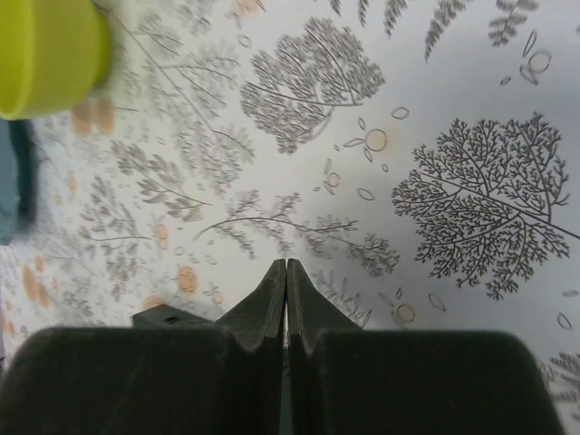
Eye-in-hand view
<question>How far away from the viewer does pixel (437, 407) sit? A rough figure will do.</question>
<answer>about 3 centimeters</answer>
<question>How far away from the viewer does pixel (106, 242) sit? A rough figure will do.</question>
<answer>about 30 centimeters</answer>
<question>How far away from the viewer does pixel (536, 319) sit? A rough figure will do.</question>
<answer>about 12 centimeters</answer>
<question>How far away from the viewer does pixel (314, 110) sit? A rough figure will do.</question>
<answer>about 16 centimeters</answer>
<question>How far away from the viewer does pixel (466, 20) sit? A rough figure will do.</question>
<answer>about 12 centimeters</answer>
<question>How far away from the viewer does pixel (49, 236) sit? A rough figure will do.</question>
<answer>about 37 centimeters</answer>
